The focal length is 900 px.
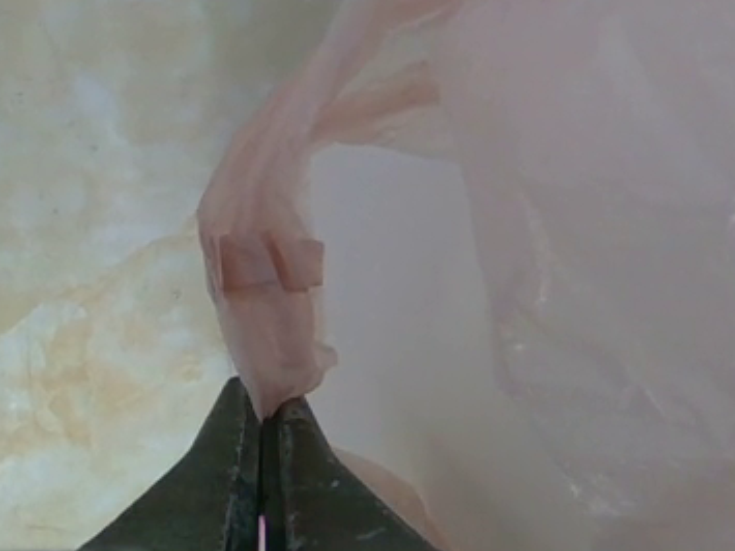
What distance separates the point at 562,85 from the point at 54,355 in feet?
0.622

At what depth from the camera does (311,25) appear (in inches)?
12.33

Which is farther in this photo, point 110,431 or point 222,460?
point 110,431

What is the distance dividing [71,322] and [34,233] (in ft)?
0.107

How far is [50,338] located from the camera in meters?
0.289

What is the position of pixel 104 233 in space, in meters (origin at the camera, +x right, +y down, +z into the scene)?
(-0.088, -0.014, 0.292)

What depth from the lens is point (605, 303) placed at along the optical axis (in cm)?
30.5

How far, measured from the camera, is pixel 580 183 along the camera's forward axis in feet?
0.989

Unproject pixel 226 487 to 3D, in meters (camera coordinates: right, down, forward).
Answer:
(-0.016, 0.024, 0.099)

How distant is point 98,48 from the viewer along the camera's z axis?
281 millimetres

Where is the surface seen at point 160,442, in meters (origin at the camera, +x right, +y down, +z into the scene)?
(-0.074, 0.060, 0.313)

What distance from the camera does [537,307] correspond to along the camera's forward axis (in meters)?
0.300

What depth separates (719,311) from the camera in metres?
0.317

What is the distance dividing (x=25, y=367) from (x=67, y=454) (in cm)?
3.5

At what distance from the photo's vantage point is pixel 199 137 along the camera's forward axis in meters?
0.301

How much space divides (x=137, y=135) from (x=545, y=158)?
0.134 meters

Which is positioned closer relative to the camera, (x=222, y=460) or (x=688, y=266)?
(x=222, y=460)

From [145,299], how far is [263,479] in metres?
0.206

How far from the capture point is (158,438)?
1.023ft

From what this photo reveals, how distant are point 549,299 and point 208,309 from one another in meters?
0.116
